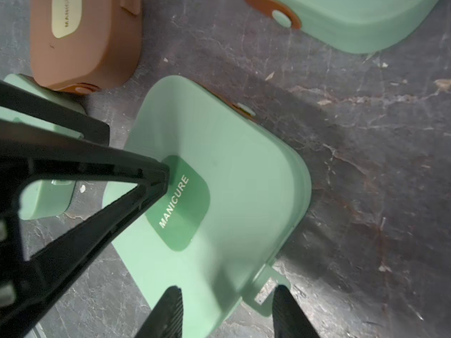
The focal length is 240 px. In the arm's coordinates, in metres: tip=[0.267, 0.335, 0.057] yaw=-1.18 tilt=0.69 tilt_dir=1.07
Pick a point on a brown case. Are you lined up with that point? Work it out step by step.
Brown case: at (81, 63)
Going straight down, the gripper lands at: (243, 293)
Error right in the picture: about -0.131 m
Error up in the picture: about 0.129 m
Picture right, in the arm's axes = (cos(yaw), sin(yaw)) = (cos(-1.18), sin(-1.18)) = (0.381, -0.925)
Picture up, in the arm's axes = (-sin(yaw), cos(yaw)) = (0.925, 0.381)
Move = error right * picture right + error up * picture up = -0.131 * (0.381, -0.925) + 0.129 * (0.925, 0.381) = (0.069, 0.170) m
New position = tip + move = (0.267, 0.335) + (0.069, 0.170) = (0.336, 0.505) m
Distance to move = sqrt(0.069^2 + 0.170^2) = 0.183 m
Lined up (within 0.02 m)? 0.183 >= 0.02, so no
